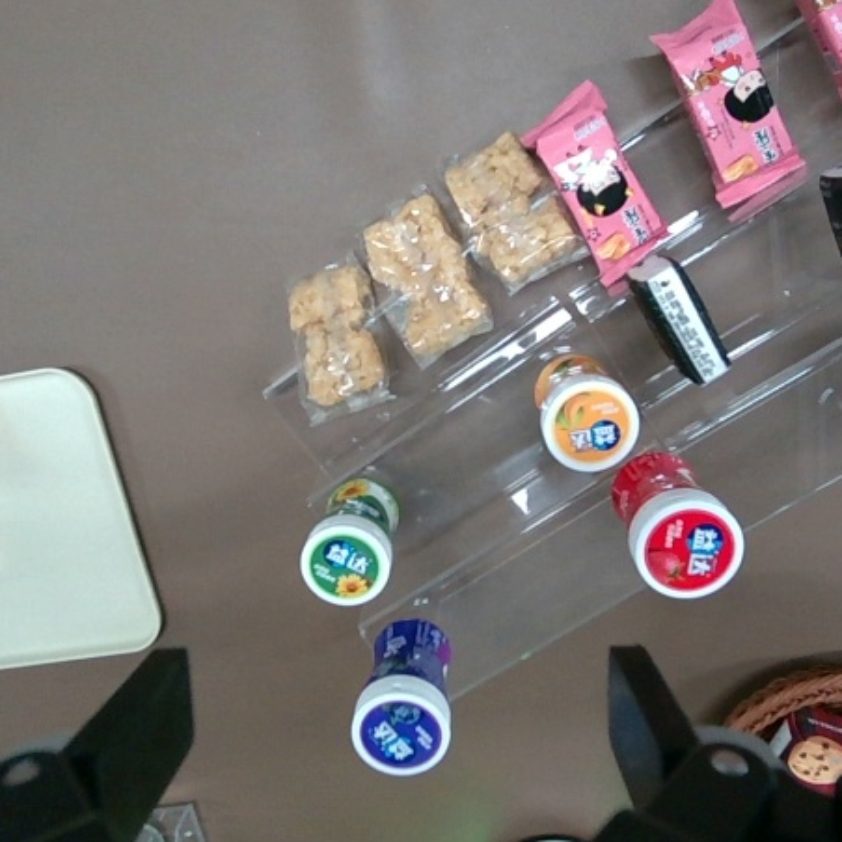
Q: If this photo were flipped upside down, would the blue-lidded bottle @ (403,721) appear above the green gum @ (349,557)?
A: Yes
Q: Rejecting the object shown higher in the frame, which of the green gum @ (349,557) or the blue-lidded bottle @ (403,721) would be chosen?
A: The blue-lidded bottle
